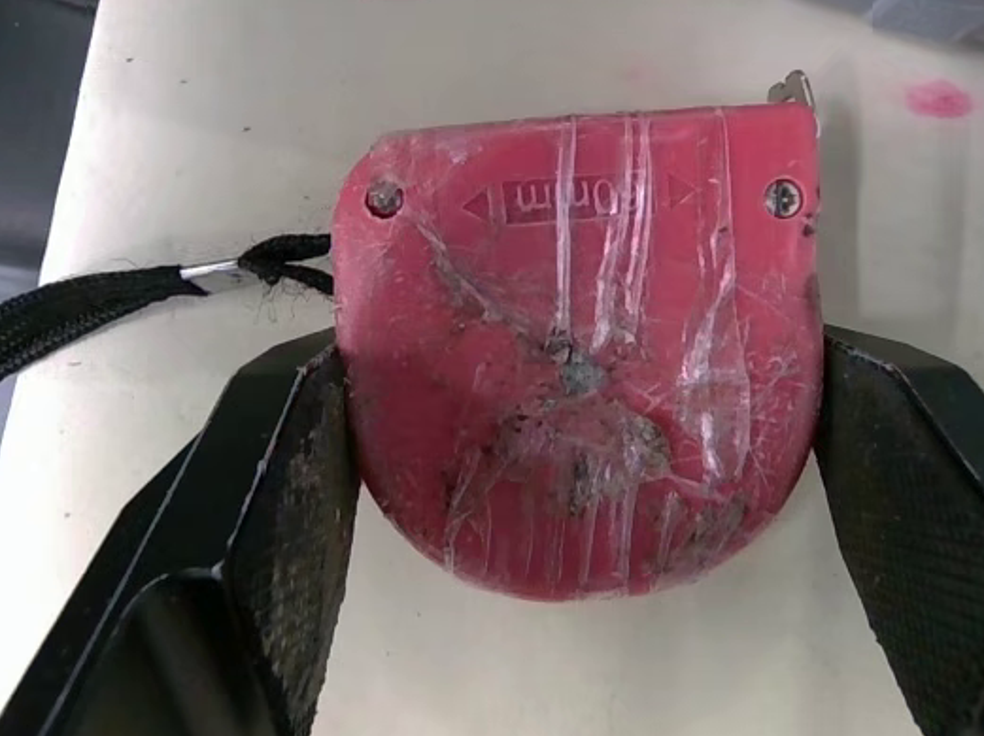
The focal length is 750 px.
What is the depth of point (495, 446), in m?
0.09
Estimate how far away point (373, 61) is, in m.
0.11
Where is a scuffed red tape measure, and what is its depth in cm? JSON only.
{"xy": [578, 301], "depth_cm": 8.6}
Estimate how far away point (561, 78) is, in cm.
10.9
